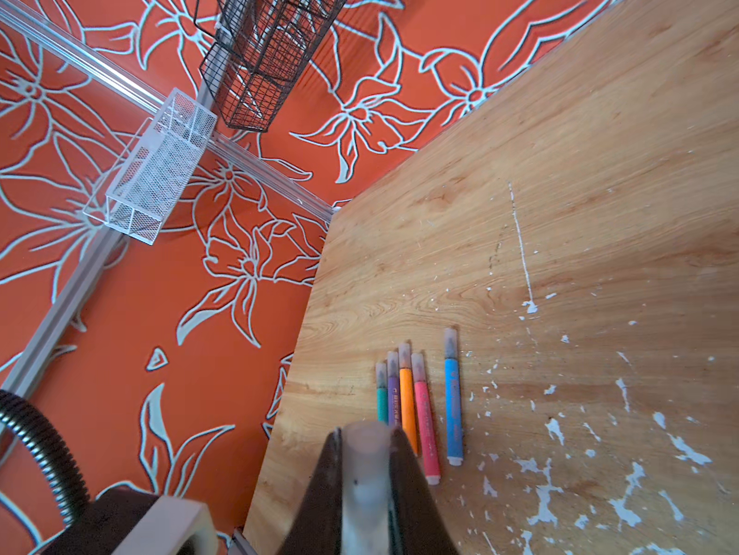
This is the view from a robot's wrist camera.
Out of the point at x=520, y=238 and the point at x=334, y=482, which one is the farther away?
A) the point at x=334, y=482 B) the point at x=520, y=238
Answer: B) the point at x=520, y=238
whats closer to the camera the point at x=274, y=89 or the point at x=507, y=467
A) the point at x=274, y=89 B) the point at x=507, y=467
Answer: B) the point at x=507, y=467
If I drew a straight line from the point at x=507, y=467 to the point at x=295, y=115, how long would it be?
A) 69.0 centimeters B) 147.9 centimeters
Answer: A) 69.0 centimeters
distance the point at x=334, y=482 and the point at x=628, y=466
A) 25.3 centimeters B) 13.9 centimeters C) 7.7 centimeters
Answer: A) 25.3 centimeters
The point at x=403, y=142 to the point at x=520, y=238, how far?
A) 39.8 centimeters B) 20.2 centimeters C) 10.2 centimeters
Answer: A) 39.8 centimeters
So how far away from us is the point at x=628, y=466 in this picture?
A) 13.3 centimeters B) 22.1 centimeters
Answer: B) 22.1 centimeters
